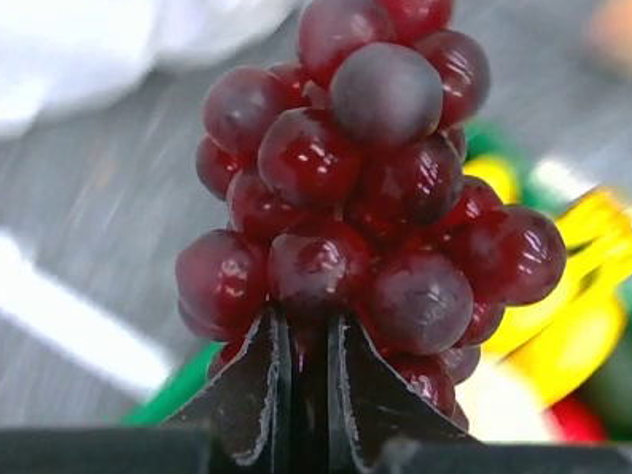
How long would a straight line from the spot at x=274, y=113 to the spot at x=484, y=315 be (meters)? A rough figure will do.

0.07 m

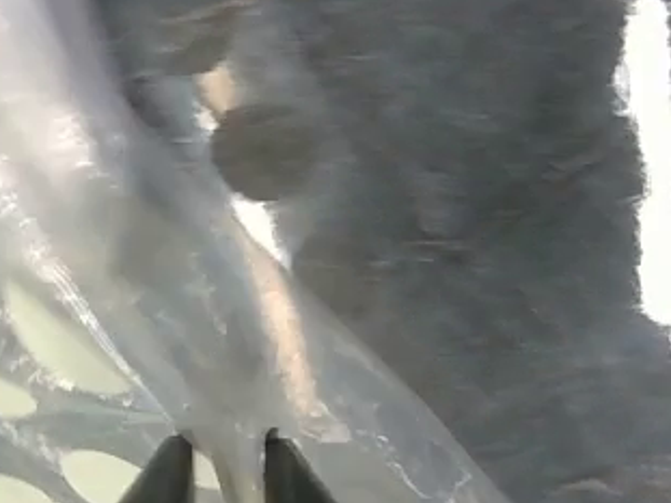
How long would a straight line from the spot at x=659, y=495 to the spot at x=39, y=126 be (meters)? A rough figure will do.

0.16 m

